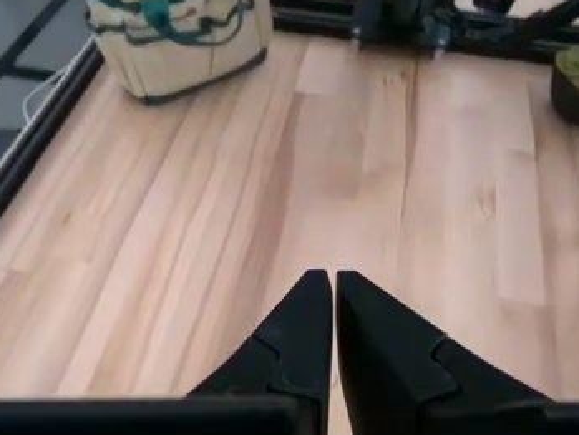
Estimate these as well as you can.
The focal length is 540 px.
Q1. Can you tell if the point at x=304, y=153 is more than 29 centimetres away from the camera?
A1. yes

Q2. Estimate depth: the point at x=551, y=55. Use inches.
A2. 26.6

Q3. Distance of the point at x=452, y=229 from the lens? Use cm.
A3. 52.7

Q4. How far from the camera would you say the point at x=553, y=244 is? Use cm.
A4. 51.7

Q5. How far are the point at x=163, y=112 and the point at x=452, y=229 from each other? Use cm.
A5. 35.0

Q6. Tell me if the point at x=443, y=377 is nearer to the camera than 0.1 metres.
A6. yes

